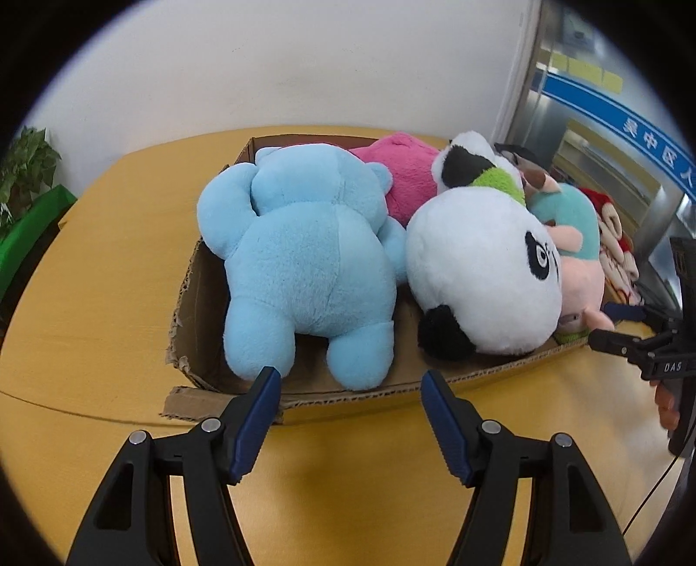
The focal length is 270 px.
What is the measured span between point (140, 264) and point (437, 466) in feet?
1.207

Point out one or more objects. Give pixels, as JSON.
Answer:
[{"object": "green stand", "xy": [34, 227]}, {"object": "panda", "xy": [478, 274]}, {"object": "light blue bear", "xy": [300, 261]}, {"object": "shallow cardboard box", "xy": [200, 278]}, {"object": "potted plant", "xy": [26, 165]}]

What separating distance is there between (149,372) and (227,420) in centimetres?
16.2

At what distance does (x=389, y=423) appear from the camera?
18.4 cm

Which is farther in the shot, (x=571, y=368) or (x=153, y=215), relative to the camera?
(x=153, y=215)

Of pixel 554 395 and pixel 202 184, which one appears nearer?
pixel 554 395

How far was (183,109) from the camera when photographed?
53.3 cm

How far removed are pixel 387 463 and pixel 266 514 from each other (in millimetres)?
93

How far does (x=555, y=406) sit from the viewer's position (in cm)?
19.8

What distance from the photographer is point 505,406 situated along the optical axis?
197mm

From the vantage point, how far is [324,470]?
0.156m

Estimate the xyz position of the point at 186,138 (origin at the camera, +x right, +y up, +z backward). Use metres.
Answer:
(-0.488, 0.487, -0.578)

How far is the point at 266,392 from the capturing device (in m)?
0.100

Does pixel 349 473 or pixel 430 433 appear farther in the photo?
pixel 430 433

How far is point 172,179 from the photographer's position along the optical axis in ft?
1.271

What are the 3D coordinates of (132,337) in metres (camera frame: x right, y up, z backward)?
(-0.208, -0.034, -0.192)

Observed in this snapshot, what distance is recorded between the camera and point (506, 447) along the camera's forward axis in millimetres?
65

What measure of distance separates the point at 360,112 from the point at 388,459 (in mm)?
873
